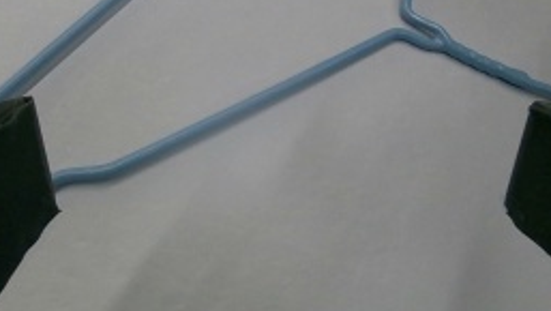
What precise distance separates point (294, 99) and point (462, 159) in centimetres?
6.3

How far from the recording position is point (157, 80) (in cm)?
17.0

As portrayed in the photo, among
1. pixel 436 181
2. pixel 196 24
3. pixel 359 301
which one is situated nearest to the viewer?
pixel 359 301

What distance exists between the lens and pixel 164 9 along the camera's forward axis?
7.33 inches

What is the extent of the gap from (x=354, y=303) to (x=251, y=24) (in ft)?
0.37

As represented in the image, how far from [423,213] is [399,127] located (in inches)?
1.32

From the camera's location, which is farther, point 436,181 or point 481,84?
point 481,84

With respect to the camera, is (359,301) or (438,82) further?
(438,82)

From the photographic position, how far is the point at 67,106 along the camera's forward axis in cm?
16.0

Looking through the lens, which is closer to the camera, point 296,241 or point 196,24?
point 296,241

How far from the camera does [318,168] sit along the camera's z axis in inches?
6.30

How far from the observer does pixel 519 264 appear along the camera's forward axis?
15.2 centimetres

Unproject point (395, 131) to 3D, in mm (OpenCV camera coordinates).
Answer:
(43, -9, 171)

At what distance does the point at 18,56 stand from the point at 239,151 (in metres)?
0.09

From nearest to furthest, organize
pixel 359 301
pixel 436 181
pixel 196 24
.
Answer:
pixel 359 301, pixel 436 181, pixel 196 24

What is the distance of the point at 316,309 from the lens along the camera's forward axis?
0.14m

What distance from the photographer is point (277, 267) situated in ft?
0.47

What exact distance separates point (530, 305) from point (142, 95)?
5.70 inches

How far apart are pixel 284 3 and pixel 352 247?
4.19 inches

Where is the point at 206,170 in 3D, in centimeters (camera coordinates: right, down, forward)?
(-2.3, 0.5, 15.4)

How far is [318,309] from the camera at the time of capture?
5.40 inches

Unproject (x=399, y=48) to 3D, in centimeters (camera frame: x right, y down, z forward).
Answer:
(5.0, -4.3, 19.1)

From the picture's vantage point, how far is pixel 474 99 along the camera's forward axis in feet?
0.60
